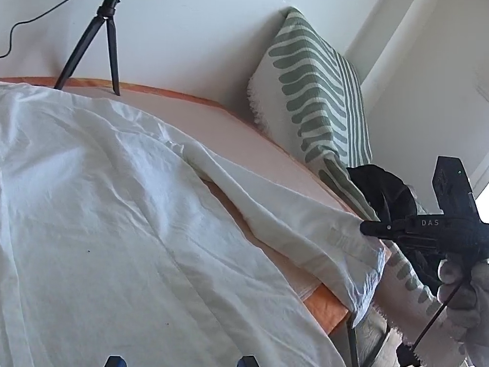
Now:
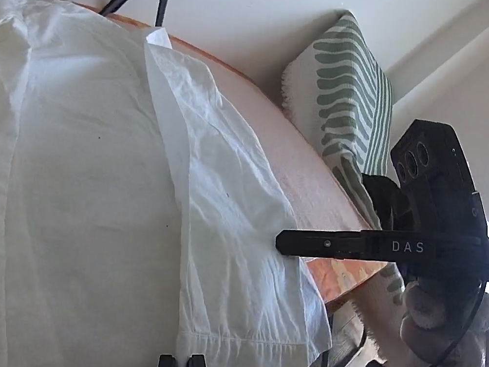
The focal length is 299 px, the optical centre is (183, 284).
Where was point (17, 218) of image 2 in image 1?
[43, 359]
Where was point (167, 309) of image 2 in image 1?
out of view
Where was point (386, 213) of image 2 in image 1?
[379, 202]
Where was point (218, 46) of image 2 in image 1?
[178, 80]
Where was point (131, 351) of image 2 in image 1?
out of view
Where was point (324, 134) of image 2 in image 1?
[301, 140]
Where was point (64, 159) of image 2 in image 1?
[64, 287]
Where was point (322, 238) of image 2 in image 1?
moved
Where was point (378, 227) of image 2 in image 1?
[374, 218]
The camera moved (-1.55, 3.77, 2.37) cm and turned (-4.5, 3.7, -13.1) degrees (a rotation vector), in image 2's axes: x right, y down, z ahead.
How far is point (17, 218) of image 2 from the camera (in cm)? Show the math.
In image 1: (43, 359)
Lens distortion: too large to triangulate
Depth ≈ 11.1 cm
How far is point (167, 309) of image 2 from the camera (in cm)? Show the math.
In image 1: out of view, so can't triangulate
Depth ≈ 13.7 cm
